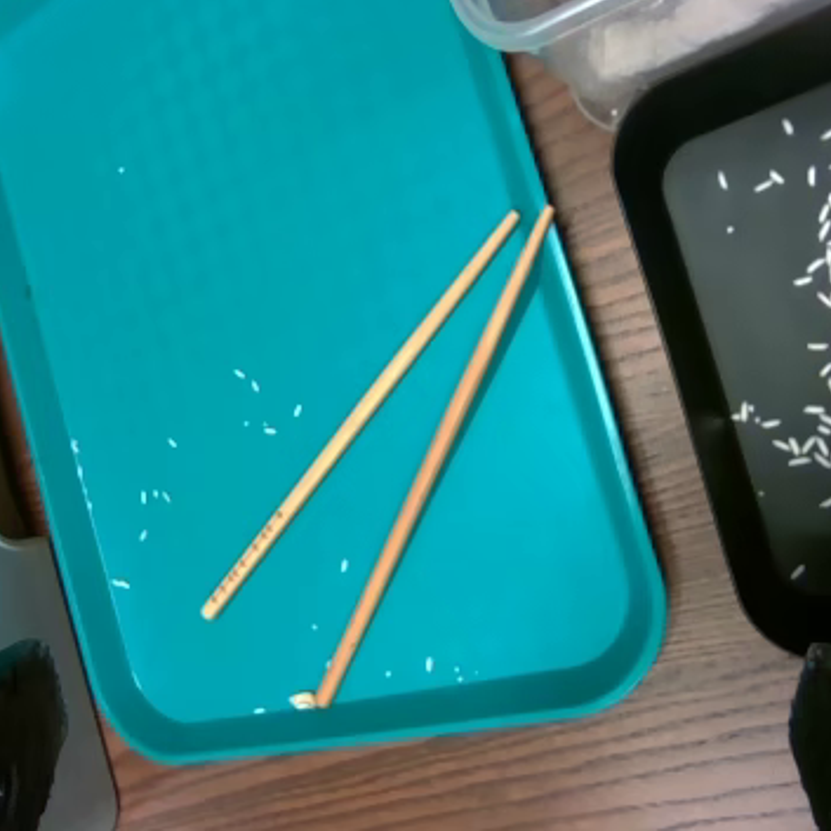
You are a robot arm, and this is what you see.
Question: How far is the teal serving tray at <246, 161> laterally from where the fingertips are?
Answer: 3.3in left.

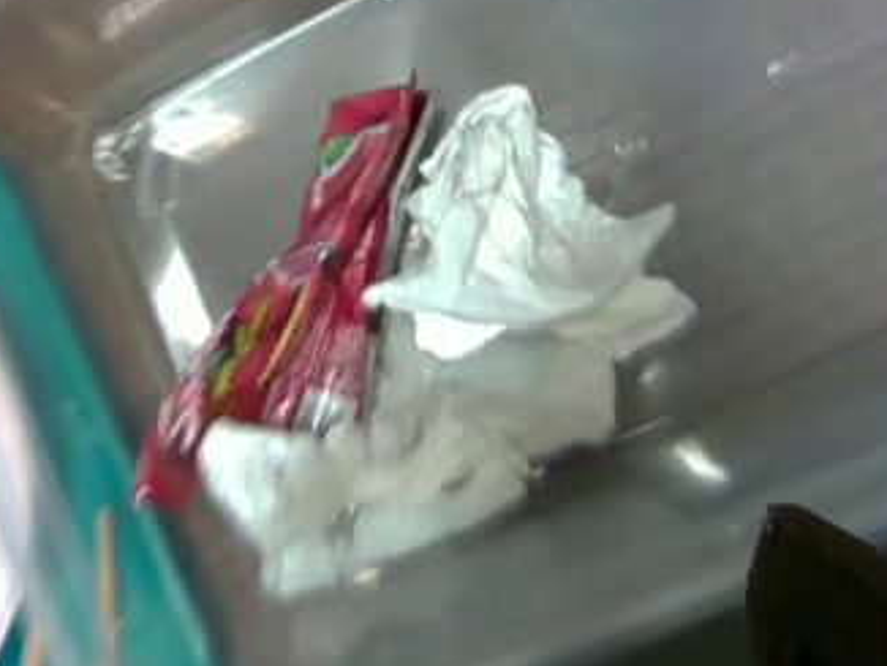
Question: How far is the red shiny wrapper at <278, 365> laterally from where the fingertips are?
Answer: 0.7in left.

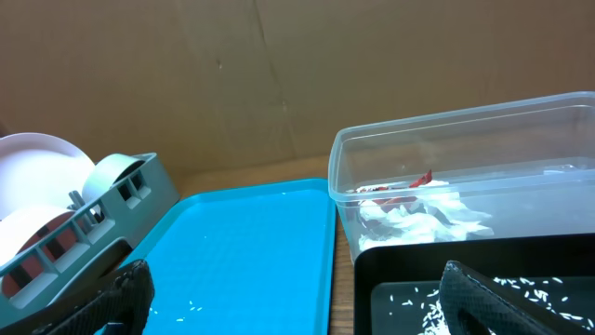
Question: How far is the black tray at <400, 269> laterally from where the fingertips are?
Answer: 4.1in right.

